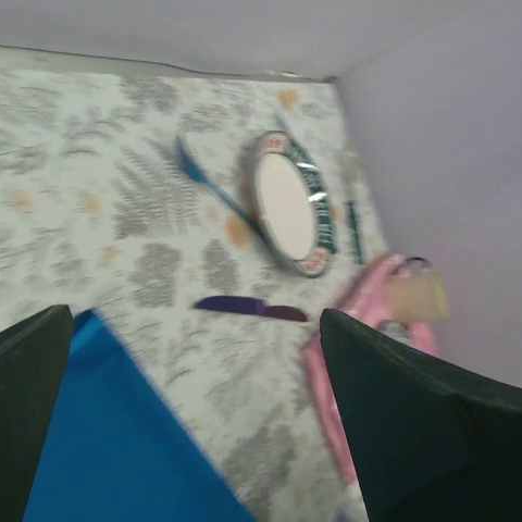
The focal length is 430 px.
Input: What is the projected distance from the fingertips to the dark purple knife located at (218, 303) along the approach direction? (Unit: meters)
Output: Something like 0.159 meters.
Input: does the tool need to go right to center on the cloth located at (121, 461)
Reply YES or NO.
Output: NO
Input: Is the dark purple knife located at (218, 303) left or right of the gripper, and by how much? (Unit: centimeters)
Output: I'd say 2.0 centimeters to the right.
